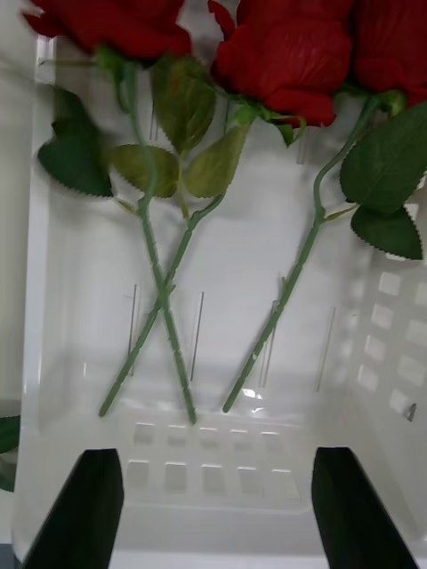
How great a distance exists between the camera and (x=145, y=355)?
275mm

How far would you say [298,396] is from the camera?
0.29 metres

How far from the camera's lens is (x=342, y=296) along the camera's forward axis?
278mm

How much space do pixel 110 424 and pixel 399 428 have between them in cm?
20.4

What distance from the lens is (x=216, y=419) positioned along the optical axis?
0.29 meters

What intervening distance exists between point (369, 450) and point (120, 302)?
0.685 feet

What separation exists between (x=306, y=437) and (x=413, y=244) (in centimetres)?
17.0

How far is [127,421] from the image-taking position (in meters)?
0.27

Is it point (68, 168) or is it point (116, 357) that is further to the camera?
point (116, 357)

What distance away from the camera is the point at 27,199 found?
254mm

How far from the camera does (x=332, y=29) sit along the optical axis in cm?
18.3

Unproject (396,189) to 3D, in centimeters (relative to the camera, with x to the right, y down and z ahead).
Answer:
(11.6, -6.0, 21.5)

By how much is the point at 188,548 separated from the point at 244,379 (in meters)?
0.12

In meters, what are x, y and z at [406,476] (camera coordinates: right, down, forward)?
(0.123, 0.119, 0.214)

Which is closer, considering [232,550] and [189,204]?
[232,550]

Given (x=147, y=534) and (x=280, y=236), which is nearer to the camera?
(x=147, y=534)

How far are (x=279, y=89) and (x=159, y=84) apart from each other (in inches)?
2.76

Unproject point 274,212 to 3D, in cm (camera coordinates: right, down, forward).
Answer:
(4.9, -5.6, 26.4)

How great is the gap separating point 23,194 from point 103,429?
7.25 inches

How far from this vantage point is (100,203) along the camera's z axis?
0.25m

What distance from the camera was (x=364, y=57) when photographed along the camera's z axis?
19.7 centimetres
